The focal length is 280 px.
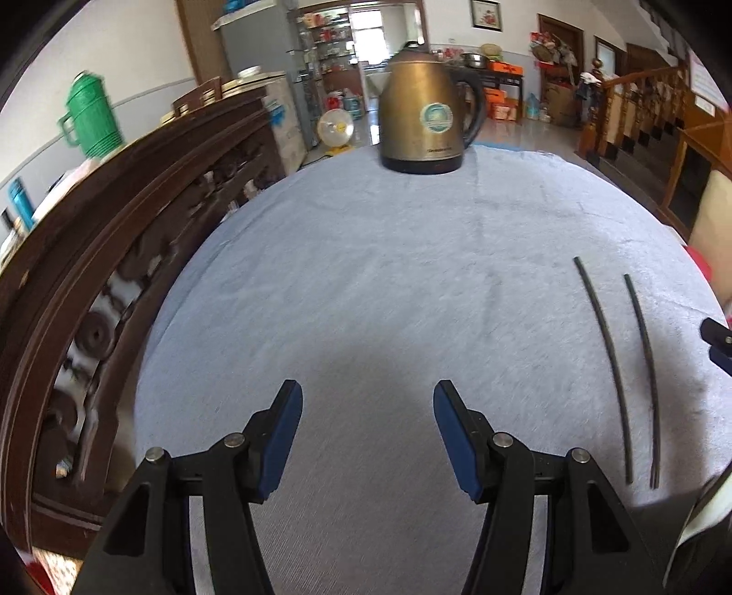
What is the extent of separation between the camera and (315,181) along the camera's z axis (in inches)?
17.93

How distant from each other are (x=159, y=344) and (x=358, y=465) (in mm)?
264

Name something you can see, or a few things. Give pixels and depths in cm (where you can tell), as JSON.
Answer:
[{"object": "brass electric kettle", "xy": [423, 115], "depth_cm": 34.6}, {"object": "green jug", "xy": [89, 115]}, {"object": "grey-blue tablecloth", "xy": [366, 275], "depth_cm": 28.2}]

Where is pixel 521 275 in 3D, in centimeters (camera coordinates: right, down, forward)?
(16.1, -4.0, 25.6)

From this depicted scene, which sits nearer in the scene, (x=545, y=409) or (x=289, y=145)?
(x=545, y=409)

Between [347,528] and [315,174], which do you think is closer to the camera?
[347,528]

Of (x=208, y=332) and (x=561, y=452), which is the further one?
(x=208, y=332)

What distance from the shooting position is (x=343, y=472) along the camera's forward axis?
0.168m

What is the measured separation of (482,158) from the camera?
1.490ft

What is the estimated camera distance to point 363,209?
36.7cm

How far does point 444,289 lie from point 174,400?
28.3cm

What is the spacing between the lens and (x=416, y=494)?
6.00 inches

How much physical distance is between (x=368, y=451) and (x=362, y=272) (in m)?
0.176

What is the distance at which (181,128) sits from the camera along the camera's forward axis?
308 mm

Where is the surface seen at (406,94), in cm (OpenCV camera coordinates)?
(6.4, -34.0, 33.3)

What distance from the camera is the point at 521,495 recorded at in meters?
0.052

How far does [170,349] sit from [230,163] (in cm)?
43.4

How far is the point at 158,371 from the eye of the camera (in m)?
0.240
